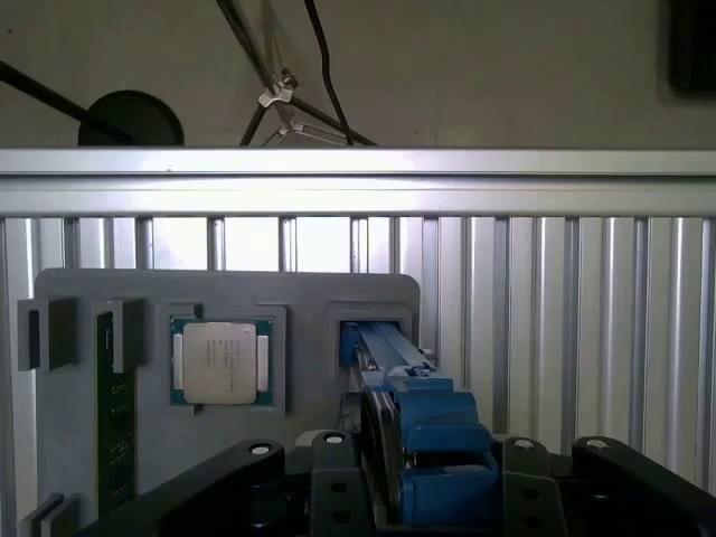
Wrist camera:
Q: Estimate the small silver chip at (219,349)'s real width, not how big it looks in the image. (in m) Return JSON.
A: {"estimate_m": 0.037}
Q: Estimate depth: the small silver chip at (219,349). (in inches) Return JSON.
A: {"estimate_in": 8.8}
